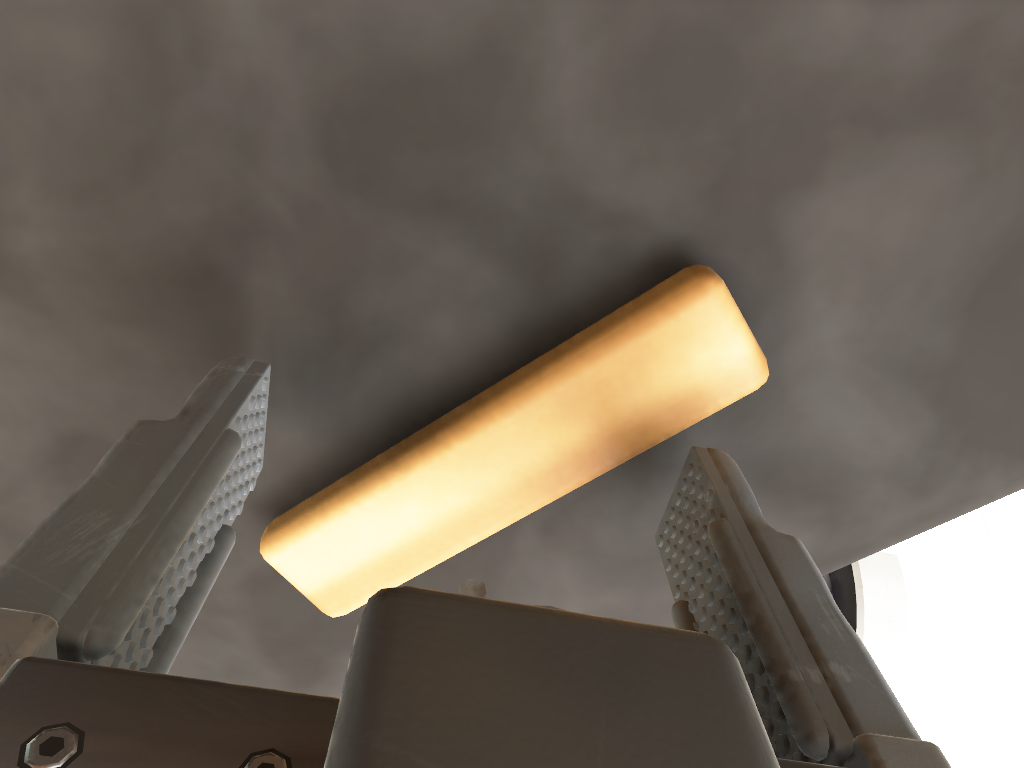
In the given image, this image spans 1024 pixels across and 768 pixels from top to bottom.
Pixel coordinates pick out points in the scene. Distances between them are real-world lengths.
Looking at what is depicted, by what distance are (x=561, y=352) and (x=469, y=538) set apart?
5.3 cm

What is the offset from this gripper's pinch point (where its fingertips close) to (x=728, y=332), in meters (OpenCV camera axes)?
(0.054, -0.028, -0.014)

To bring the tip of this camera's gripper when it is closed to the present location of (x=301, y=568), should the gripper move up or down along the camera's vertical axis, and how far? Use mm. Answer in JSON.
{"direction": "down", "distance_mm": 30}

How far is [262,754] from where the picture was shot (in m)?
0.06

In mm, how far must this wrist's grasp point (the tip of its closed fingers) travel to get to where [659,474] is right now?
51

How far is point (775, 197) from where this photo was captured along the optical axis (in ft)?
0.47

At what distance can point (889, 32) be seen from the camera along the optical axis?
5.14 inches

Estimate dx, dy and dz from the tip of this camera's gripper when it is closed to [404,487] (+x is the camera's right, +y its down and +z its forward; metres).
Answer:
(-0.017, 0.008, 0.003)

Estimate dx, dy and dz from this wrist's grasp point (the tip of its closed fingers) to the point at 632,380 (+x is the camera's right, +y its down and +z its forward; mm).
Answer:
(34, -17, -9)

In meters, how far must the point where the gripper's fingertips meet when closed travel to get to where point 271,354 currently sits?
0.05

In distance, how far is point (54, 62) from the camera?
0.13m

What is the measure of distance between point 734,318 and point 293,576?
4.84 inches

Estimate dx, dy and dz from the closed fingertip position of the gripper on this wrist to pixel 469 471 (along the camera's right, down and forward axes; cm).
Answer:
(-0.2, 0.4, 0.1)

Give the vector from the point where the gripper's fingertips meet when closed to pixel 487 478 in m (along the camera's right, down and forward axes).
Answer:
(0.002, 0.005, 0.002)

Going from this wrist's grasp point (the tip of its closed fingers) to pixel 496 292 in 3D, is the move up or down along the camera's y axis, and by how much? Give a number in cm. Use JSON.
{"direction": "up", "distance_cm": 3.7}

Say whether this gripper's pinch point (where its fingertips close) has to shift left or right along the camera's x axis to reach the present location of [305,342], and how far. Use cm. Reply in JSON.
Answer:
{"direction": "left", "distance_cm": 4.0}

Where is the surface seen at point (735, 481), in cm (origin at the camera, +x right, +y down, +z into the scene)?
(4.8, 2.1, 14.4)

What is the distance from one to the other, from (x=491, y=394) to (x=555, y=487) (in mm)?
27

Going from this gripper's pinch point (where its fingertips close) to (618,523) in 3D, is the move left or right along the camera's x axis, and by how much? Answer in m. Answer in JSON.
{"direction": "right", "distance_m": 0.037}

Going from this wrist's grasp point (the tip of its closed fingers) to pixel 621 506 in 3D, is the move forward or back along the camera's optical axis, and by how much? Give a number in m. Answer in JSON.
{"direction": "forward", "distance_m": 0.024}
